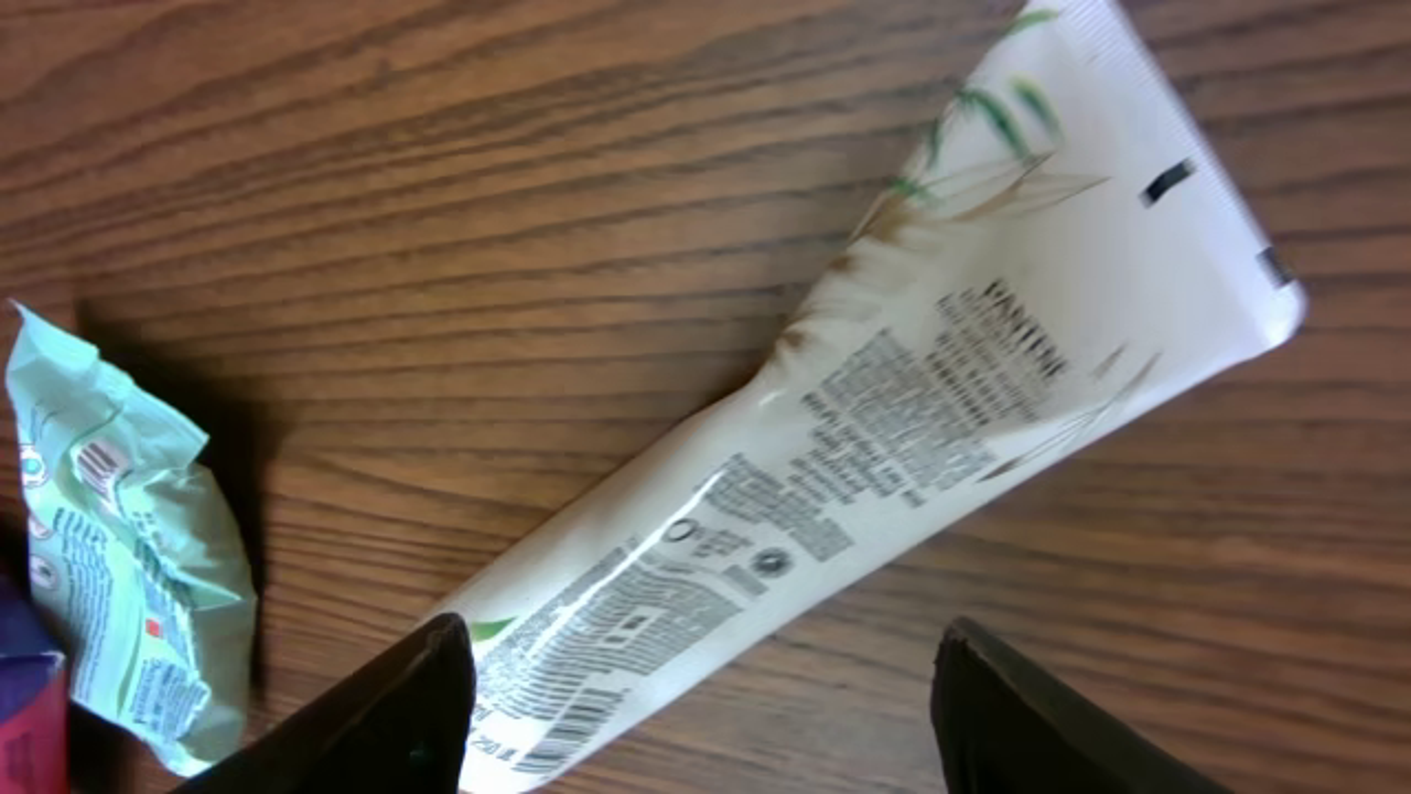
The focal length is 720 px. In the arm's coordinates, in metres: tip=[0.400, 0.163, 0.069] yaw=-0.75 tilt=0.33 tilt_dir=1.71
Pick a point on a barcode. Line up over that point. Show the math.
Barcode: pixel (104, 464)
Going straight down, the gripper lands at: (784, 474)
Error right in the picture ≈ -0.166 m
Error up in the picture ≈ -0.002 m
Picture right, in the arm's axes = (cos(yaw), sin(yaw)) = (cos(-0.75), sin(-0.75)) = (0.732, -0.682)
Picture up, in the arm's axes = (-sin(yaw), cos(yaw)) = (0.682, 0.732)
Move = error right × picture right + error up × picture up = -0.166 × (0.732, -0.682) + (-0.002) × (0.682, 0.732) = (-0.123, 0.112) m
Goal = tip + move = (0.400, 0.163) + (-0.123, 0.112) = (0.277, 0.275) m
Distance to move = √((-0.123)² + 0.112²) = 0.166 m
Lined up before moving (within 0.02 m)? 0.166 ≥ 0.02, so no
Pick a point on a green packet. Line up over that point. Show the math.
Green packet: pixel (139, 570)
Going straight down, the gripper lands at: (784, 474)
Error right in the picture ≈ -0.179 m
Error up in the picture ≈ -0.038 m
Picture right, in the arm's axes = (cos(yaw), sin(yaw)) = (cos(-0.75), sin(-0.75)) = (0.732, -0.682)
Picture up, in the arm's axes = (-sin(yaw), cos(yaw)) = (0.682, 0.732)
Move = error right × picture right + error up × picture up = -0.179 × (0.732, -0.682) + (-0.038) × (0.682, 0.732) = (-0.157, 0.094) m
Goal = tip + move = (0.400, 0.163) + (-0.157, 0.094) = (0.243, 0.257) m
Distance to move = √((-0.157)² + 0.094²) = 0.183 m
Lined up before moving (within 0.02 m)? 0.183 ≥ 0.02, so no
